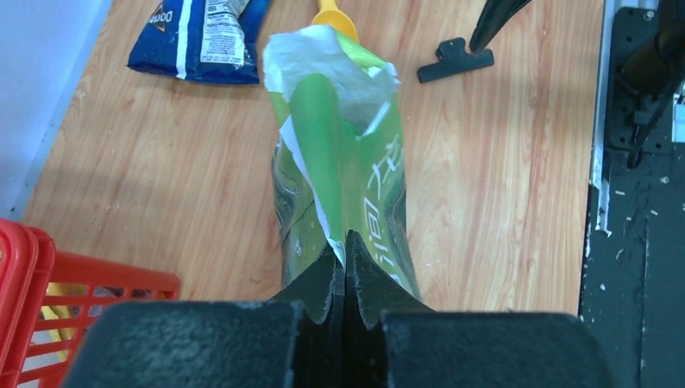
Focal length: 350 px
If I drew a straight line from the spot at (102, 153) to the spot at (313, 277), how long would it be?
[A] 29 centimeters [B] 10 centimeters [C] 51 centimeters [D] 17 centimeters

[C]

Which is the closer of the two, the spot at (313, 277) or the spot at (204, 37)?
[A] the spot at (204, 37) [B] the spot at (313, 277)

[B]

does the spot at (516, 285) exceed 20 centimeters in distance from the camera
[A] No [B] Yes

[B]

